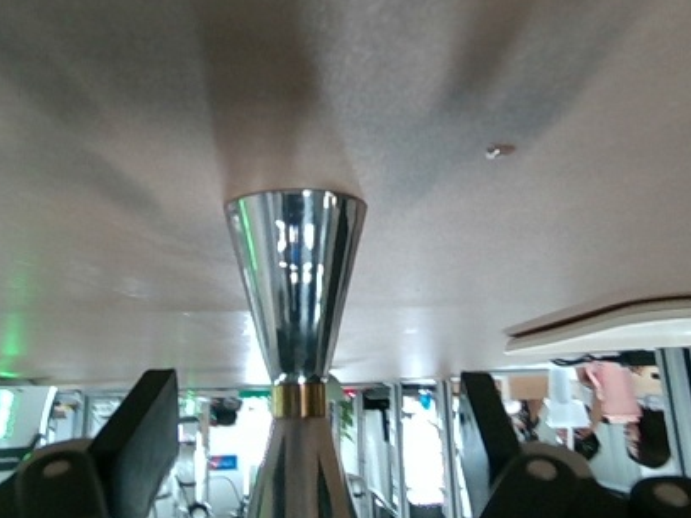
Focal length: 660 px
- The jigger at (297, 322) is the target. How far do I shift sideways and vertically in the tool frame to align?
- 0.6 cm left; 2.2 cm up
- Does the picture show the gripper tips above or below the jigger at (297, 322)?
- below
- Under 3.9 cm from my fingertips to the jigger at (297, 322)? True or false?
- true
